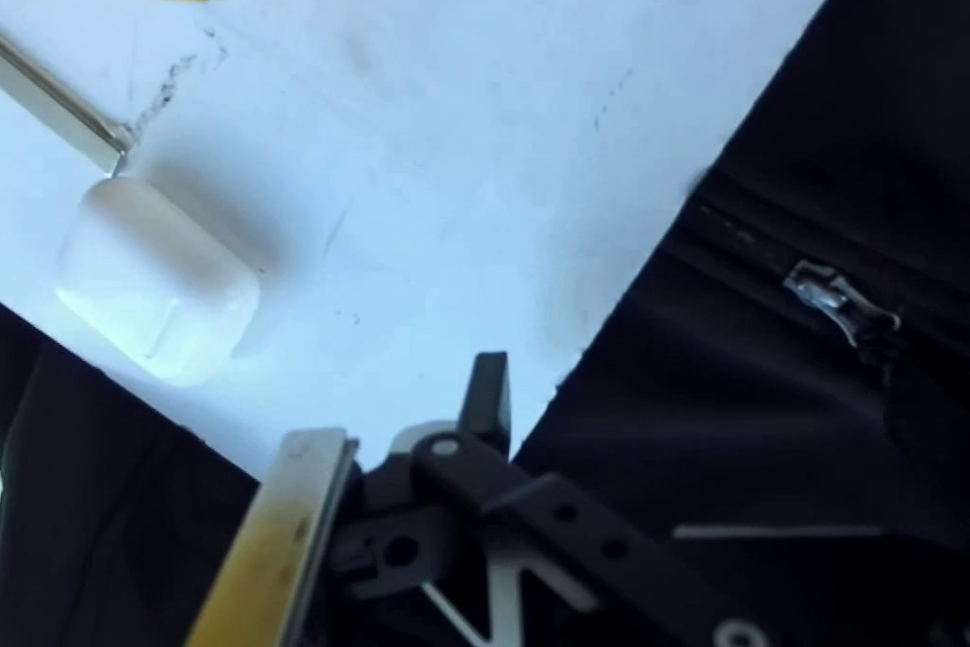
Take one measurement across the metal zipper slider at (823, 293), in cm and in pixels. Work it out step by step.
True span ≈ 2.6 cm
Edges: (792, 270), (879, 334)
Apparent span = sqrt((879 - 792)^2 + (334 - 270)^2) = 108 px
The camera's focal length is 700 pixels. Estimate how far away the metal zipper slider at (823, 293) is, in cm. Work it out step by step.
Depth = focal length * true span / apparent span = 700 * 2.6 / 108 = 16.9 cm
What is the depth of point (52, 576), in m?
0.199
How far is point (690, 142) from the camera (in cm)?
15.7
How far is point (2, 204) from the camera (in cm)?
20.6
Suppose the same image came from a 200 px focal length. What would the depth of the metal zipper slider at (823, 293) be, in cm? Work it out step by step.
Depth = focal length * true span / apparent span = 200 * 2.6 / 108 = 4.8 cm
